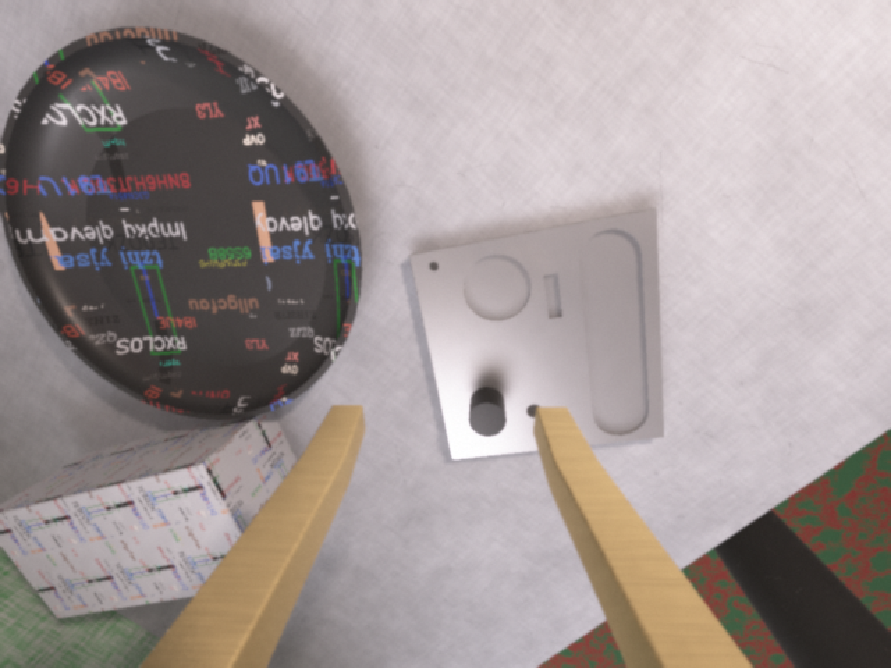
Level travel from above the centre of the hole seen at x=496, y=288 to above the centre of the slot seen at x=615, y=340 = 9cm
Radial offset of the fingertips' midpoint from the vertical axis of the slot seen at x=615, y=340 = 10cm
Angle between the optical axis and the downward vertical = 18 deg
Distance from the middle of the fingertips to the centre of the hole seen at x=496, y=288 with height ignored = 2cm
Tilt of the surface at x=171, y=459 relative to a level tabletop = 90 deg
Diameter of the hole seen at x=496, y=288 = 4cm
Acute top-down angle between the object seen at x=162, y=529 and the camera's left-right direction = 18 deg
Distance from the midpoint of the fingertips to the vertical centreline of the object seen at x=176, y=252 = 19cm
